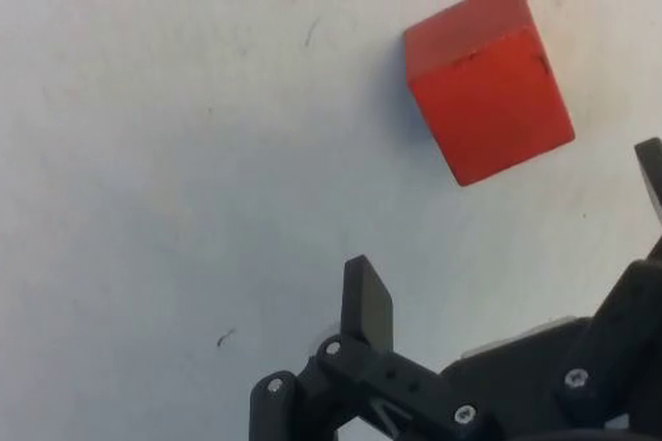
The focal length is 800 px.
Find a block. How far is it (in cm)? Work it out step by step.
Location: (482, 84)
Edges: (422, 110), (546, 60)
Span in pixels = sqrt((546 - 422)^2 + (110 - 60)^2) = 134 px
True span ≈ 4.7 cm
Depth = focal length * true span / span in pixels = 800 * 4.7 / 134 = 28.1 cm
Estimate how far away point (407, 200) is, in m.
0.38
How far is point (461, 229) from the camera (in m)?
0.39
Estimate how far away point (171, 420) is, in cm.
47.1
